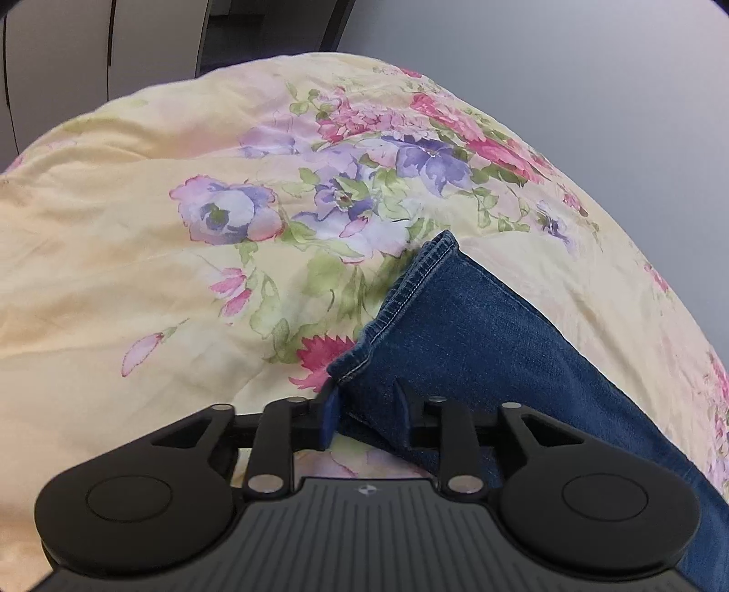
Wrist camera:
In terms of distance from the camera, does the spot at pixel (x=575, y=209) exceed the spot at pixel (x=298, y=262)?
yes
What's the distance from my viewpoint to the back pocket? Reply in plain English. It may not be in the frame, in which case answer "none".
none
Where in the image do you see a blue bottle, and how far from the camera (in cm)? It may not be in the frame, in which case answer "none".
none
Does the leg hems fall at a range of less than 30 cm from the camera? It may not be in the frame, in which case answer "none".
yes
